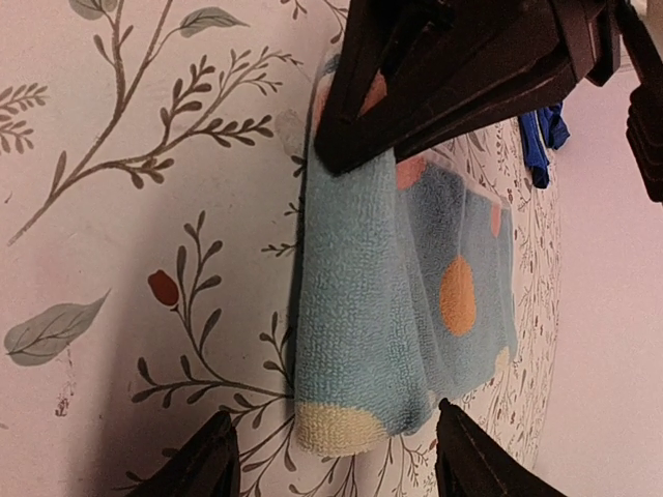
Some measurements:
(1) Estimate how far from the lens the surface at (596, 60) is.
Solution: 8.7 cm
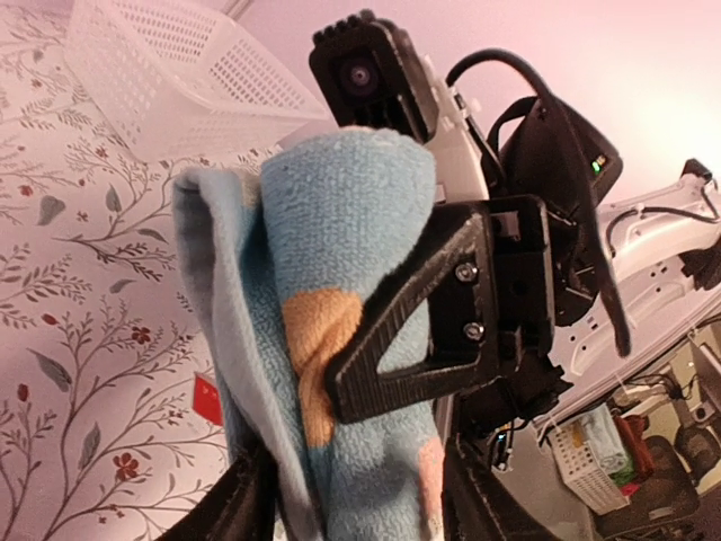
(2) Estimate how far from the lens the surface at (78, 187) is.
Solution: 24.1 cm
